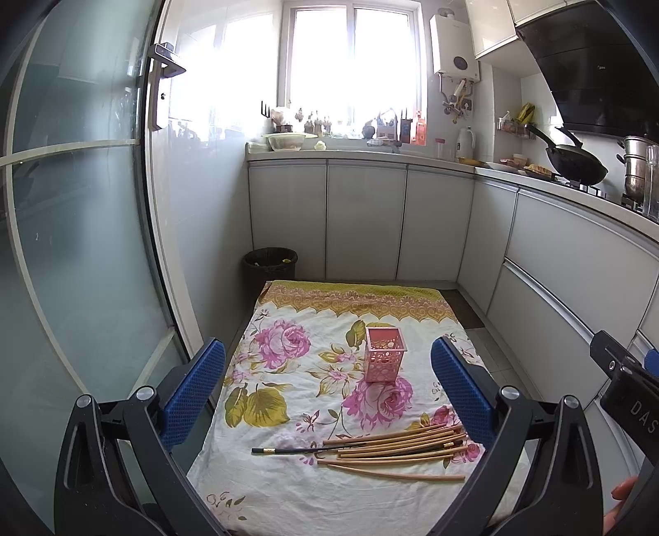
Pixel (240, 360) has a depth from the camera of 0.55 m.
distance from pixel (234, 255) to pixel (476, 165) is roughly 1.52 m
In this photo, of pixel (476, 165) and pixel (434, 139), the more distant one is pixel (434, 139).
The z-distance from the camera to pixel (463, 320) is 1.21 m.
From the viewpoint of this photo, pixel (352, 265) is 1.39 m away.
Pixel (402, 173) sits 1.17 m from the camera.
